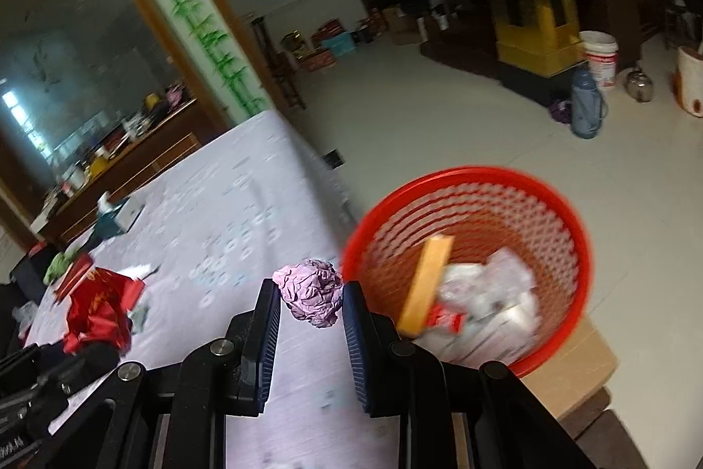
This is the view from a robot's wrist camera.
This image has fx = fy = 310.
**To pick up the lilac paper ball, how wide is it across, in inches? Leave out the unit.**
0.9

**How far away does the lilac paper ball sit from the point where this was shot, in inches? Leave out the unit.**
4.4

